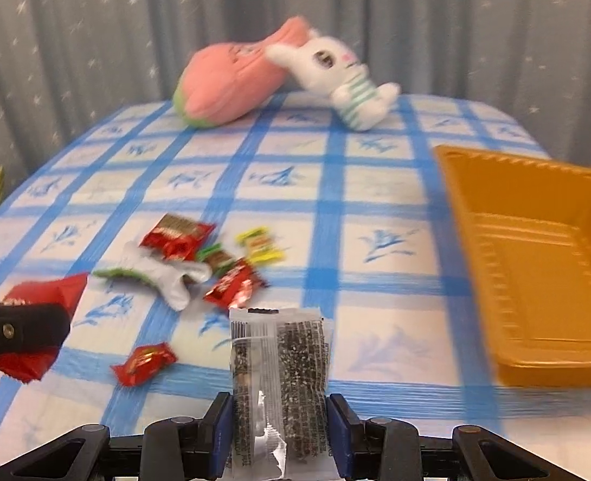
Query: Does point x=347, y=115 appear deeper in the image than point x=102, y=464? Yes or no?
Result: Yes
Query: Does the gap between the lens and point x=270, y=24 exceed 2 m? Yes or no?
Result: No
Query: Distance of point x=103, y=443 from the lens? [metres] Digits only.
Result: 0.074
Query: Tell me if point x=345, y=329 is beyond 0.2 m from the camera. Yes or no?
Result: Yes
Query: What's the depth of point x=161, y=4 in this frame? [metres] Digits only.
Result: 0.735
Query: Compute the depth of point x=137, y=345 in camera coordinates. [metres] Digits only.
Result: 0.285
